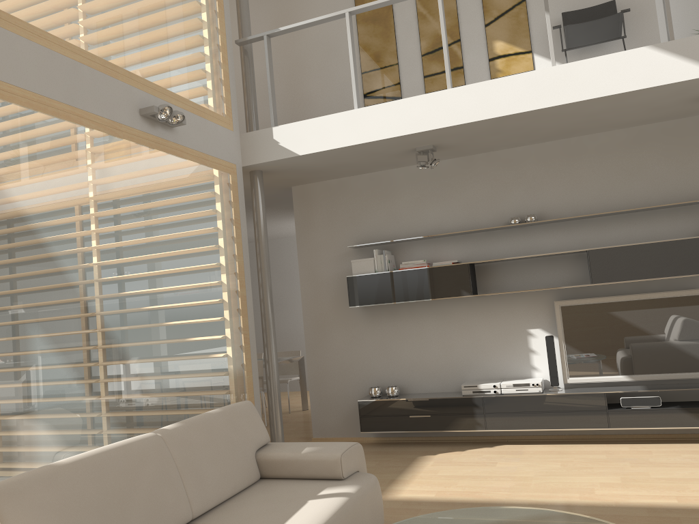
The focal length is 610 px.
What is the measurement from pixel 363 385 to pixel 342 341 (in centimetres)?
50

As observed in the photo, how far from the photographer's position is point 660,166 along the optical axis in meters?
5.23

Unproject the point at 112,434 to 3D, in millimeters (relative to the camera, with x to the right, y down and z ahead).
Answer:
(-1429, 1038, 3646)

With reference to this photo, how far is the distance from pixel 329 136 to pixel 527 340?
8.45 ft

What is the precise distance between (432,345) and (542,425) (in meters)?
1.24

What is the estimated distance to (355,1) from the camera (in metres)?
6.31

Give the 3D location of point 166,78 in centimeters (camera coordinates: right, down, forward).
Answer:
(-138, -139, 456)

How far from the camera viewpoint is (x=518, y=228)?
18.5ft

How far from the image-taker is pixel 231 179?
5.25 m

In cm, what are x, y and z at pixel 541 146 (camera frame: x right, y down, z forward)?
(177, -107, 559)

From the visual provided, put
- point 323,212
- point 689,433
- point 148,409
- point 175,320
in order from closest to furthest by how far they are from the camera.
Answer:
point 148,409
point 175,320
point 689,433
point 323,212

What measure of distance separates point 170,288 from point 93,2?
195 centimetres

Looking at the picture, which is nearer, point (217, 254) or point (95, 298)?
point (95, 298)

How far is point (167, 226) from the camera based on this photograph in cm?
436

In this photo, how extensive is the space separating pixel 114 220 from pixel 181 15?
1.97 meters

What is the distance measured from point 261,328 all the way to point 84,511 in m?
8.59

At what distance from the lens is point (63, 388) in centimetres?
335

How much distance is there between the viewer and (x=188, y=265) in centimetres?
454

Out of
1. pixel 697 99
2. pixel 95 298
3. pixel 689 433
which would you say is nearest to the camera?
pixel 95 298

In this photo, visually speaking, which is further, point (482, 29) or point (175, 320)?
point (482, 29)

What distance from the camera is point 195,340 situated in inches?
178

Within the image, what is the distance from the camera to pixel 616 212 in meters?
5.17

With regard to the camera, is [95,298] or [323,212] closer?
[95,298]
